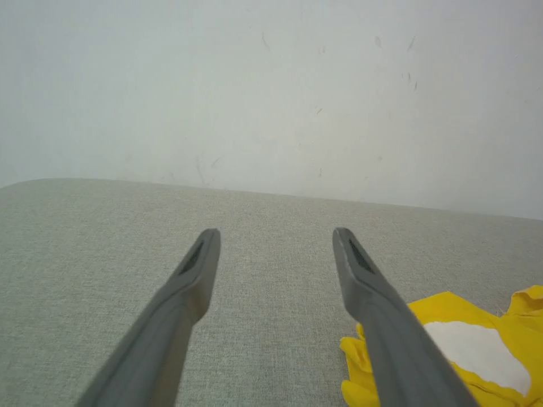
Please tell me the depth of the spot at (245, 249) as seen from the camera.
In this image, the depth of the spot at (245, 249) is roughly 12.2 inches.
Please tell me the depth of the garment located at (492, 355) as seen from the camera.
In this image, the depth of the garment located at (492, 355) is roughly 7.2 inches.
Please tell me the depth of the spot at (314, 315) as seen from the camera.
In this image, the depth of the spot at (314, 315) is roughly 9.3 inches.
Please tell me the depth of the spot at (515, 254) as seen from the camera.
In this image, the depth of the spot at (515, 254) is roughly 13.2 inches.
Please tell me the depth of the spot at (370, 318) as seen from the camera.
In this image, the depth of the spot at (370, 318) is roughly 2.8 inches.
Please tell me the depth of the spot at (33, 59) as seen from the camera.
In this image, the depth of the spot at (33, 59) is roughly 19.2 inches.
